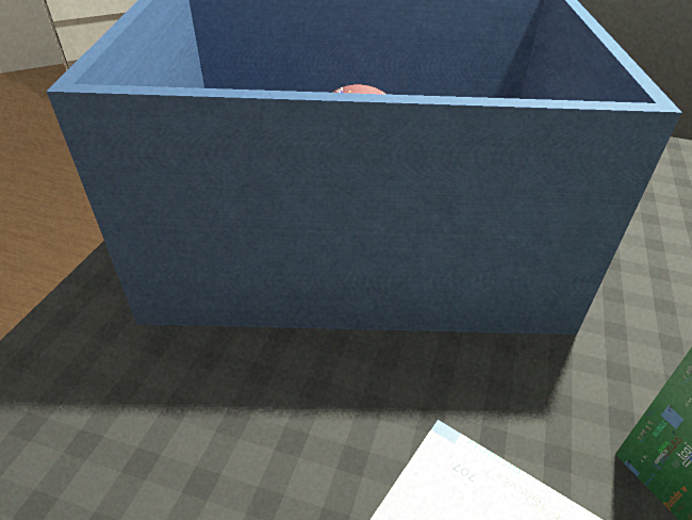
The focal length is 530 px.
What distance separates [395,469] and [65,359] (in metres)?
0.289

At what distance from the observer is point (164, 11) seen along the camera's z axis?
1.642 feet

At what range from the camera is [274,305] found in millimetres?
463

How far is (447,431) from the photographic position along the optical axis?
387 mm

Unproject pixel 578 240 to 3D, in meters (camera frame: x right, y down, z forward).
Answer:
(0.180, -0.015, 0.404)

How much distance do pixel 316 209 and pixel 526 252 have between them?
16.8 centimetres

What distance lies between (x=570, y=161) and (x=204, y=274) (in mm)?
292

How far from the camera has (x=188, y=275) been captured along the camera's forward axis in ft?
1.449

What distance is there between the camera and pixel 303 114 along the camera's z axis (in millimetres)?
341

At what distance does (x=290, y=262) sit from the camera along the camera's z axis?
429 millimetres

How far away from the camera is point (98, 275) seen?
1.743 ft

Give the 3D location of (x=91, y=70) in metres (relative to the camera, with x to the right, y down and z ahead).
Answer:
(-0.173, -0.128, 0.368)

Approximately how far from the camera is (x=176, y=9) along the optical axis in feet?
1.745

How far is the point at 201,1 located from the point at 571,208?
438mm

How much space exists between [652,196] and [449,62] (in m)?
0.301

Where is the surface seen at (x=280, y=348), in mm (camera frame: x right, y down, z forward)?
(-57, 78, 466)

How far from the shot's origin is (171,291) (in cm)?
45.5
